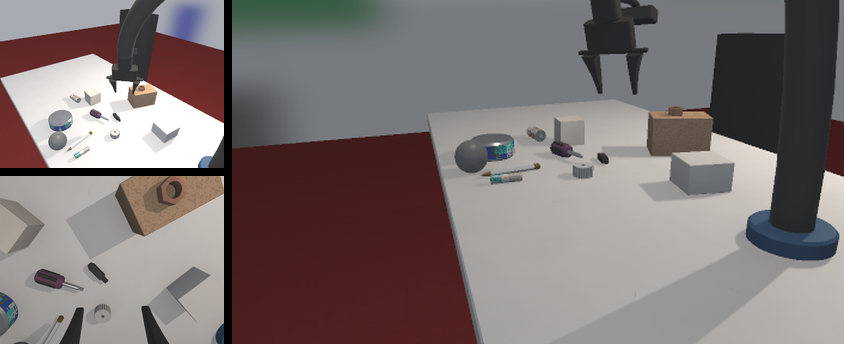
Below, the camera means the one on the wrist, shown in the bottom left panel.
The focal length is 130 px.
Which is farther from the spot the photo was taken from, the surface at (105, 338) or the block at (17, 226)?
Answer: Looks like the surface at (105, 338).
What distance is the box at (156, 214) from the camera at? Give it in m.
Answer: I'd estimate 0.157 m.
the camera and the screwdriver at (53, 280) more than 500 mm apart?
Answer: no
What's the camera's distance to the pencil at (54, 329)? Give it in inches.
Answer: About 10.6 in from the camera.
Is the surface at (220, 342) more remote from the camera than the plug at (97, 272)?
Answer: yes
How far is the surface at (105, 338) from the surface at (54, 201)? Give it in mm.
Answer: They're about 293 mm apart.
